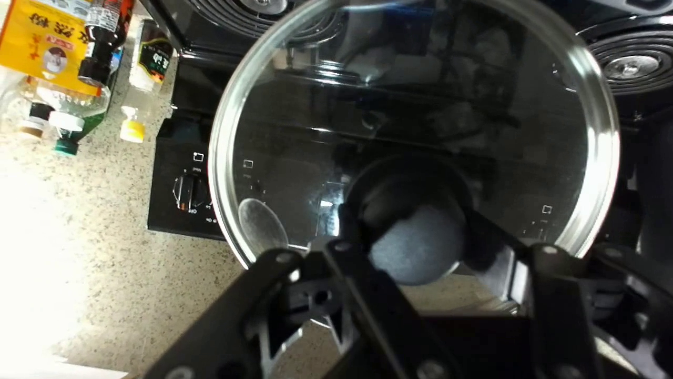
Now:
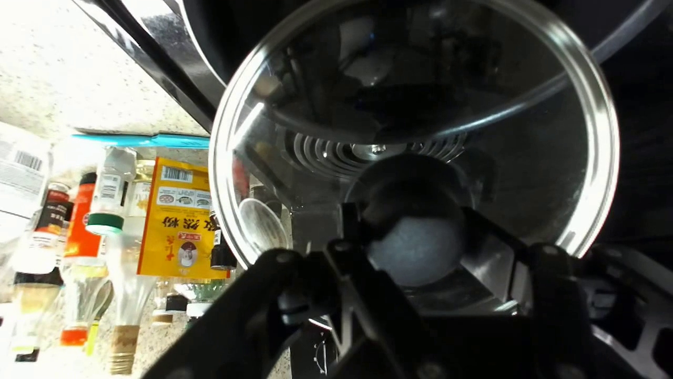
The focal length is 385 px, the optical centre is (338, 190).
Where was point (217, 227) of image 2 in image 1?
[92, 40]
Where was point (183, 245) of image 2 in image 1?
[51, 49]
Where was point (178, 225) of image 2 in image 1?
[48, 26]
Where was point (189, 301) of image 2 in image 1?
[54, 110]
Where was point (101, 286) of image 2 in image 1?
out of view
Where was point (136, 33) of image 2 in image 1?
out of view
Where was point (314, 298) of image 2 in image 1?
on the gripper
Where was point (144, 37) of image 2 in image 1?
out of view
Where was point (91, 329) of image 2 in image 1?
out of view
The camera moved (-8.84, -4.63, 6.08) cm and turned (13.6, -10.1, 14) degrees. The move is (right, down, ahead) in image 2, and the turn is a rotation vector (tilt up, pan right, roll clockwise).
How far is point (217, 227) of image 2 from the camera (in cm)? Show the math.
Match in image 1: (92, 40)
Lens distortion: small
With the camera's turn undone = (92, 40) rotated by (-13.6, 10.1, -14) degrees = (172, 193)
Parallax in x = 172 - 217 = -45 px
Pixels from centre = 172 - 338 = -166 px
Depth = (focal length * move right - pixels from centre * move ahead) / parallax = (385 * (-8.84) - (-166) * 6.08) / (-45) = (-3403.4 - (-1009.28)) / (-45) = -2394.12 / (-45) = 53.2 cm
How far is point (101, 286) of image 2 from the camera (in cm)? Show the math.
Match in image 1: out of view, so can't triangulate
Depth: about 56.2 cm
